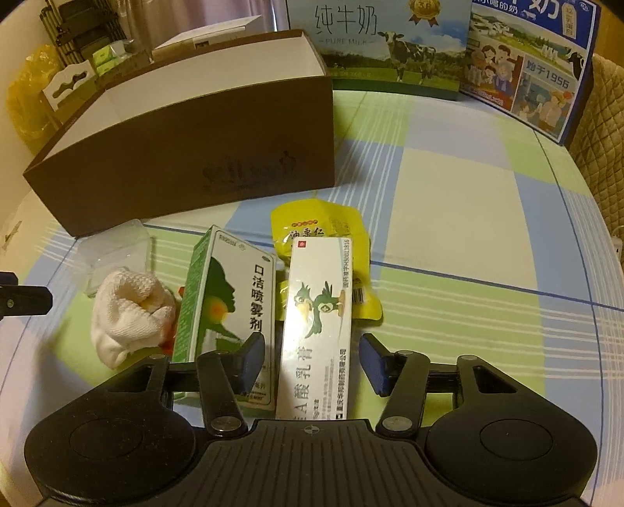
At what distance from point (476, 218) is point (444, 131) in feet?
0.540

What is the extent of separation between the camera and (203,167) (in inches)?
9.51

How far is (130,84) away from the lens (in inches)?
13.13

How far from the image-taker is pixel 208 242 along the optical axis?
180 mm

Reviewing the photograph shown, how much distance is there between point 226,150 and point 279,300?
5.37 inches

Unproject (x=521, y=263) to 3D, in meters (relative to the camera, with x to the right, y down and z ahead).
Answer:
(0.191, -0.006, 0.216)

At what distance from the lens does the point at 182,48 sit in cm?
35.0

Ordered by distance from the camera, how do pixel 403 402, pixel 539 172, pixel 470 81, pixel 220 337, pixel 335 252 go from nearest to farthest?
pixel 403 402, pixel 220 337, pixel 335 252, pixel 539 172, pixel 470 81

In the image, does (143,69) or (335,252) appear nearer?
(335,252)

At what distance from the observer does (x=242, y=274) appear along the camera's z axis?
0.616ft

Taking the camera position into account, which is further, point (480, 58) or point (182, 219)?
point (480, 58)

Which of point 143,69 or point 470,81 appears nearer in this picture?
point 143,69

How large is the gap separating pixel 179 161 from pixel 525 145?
0.451 metres

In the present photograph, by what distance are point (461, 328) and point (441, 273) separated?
0.158 feet

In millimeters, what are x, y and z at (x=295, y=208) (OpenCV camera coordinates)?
(-14, -51, 236)

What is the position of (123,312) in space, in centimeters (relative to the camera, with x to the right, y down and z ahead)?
(-12.4, 2.8, 16.1)

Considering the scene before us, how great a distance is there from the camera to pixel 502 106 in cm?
36.4

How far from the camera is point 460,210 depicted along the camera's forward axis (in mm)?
254

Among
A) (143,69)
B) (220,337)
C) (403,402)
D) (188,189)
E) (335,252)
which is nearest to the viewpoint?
(403,402)

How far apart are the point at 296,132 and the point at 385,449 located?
23.3cm

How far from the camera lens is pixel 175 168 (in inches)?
9.27

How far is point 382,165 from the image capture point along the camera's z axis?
298 mm

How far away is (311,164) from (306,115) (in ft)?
0.172
